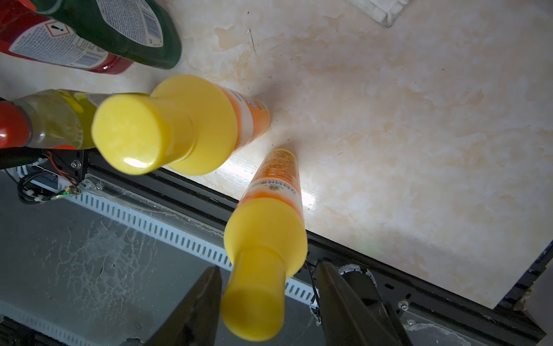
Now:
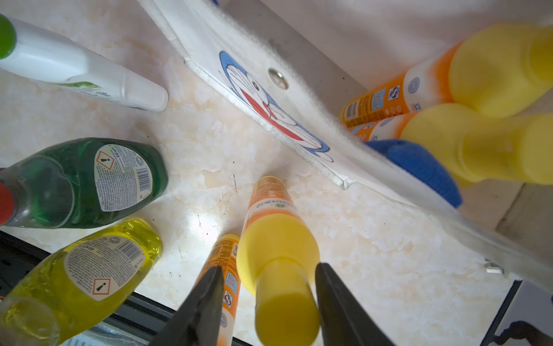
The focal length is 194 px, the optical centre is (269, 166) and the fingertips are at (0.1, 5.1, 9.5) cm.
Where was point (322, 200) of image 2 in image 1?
[359, 46]
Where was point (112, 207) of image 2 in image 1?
[116, 25]
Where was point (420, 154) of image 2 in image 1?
out of view
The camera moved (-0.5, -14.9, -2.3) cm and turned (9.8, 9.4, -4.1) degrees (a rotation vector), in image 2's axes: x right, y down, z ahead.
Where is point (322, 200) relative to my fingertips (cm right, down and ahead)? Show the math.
Same point in image 1: (359, 46)
Lens distortion: small, but non-square pixels can throw off triangulation
Depth by eye ≈ 32.6 cm
Right of the camera ≈ 9.0 cm
Down from the camera ≈ 5.3 cm
Offset = (right, down, depth) - fingertips = (9.0, 5.3, 32.6) - (0.1, 5.1, 9.5) = (8.9, 0.2, 23.1) cm
Between the fingers? no
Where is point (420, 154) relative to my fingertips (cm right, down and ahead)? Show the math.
Same point in image 1: out of view, so can't triangulate
Depth by eye ≈ 8.7 cm
Right of the camera = (x - centre x) * depth / focal length = (420 - 269) * 8.7 / 194 = 6.8 cm
Down from the camera = (y - centre y) * depth / focal length = (154 - 166) * 8.7 / 194 = -0.5 cm
Offset = (right, down, depth) - fingertips = (6.8, -0.5, 8.7) - (0.1, 5.1, 9.5) = (6.7, -5.6, -0.8) cm
Between the fingers? no
